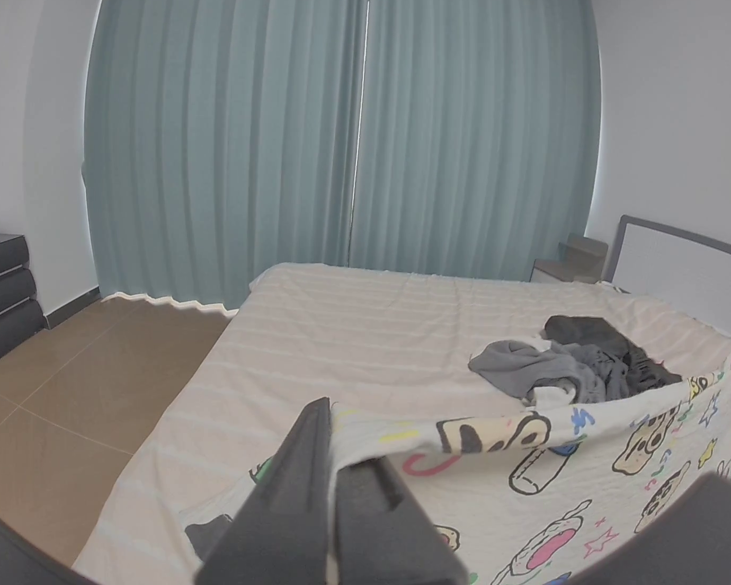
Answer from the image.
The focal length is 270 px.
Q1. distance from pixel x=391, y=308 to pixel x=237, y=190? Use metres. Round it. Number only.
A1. 1.04

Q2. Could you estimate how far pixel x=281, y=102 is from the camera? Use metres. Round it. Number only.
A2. 1.13

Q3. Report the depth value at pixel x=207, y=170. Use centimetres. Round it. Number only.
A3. 122

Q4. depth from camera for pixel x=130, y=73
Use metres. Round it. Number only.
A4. 0.89

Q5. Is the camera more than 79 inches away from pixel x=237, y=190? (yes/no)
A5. no

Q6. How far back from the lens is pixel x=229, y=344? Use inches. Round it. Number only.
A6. 24

